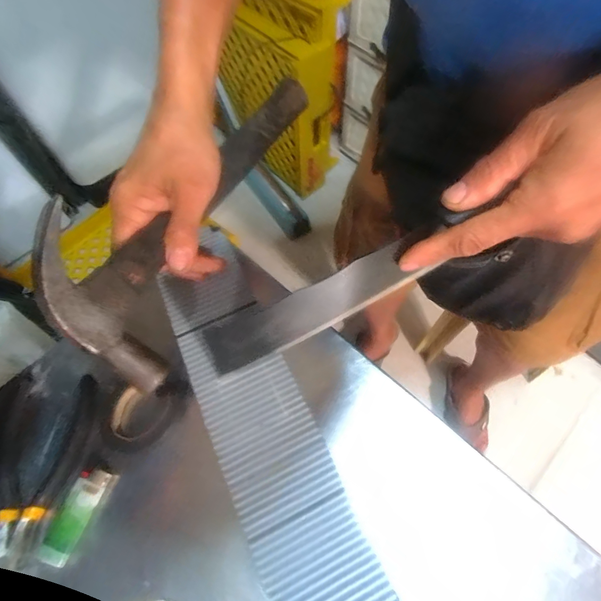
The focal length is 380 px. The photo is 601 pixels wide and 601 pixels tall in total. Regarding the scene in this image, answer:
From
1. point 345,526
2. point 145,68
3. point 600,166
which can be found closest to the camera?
point 600,166

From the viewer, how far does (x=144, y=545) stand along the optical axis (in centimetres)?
25.2

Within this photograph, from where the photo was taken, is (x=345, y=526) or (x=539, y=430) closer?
(x=345, y=526)

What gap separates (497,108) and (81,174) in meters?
1.262

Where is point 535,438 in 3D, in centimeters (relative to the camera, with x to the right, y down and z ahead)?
(58.6, 34.5, 94.7)

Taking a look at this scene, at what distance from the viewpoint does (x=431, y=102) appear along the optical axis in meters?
0.340

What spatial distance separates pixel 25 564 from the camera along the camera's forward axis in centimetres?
24.9

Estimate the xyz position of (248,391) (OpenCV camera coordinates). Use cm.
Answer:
(-3.9, 6.9, 28.6)

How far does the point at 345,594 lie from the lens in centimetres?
22.8

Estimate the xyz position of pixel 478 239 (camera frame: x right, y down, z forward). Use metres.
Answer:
(0.105, -0.036, 0.222)

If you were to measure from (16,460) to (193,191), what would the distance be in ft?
0.780

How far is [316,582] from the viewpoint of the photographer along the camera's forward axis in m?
0.231

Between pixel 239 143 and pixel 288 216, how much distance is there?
0.959 metres

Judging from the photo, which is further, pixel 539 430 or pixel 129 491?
pixel 539 430

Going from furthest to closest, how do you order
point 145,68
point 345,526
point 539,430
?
point 145,68, point 539,430, point 345,526

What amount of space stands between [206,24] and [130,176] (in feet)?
0.416

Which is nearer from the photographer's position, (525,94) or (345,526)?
(345,526)

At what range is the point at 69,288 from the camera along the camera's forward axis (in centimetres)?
22.6

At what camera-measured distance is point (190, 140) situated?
0.876ft

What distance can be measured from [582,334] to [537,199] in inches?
18.12

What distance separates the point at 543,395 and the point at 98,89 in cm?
152.7

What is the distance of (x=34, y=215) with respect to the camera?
122.8 centimetres

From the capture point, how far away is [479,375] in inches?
31.35
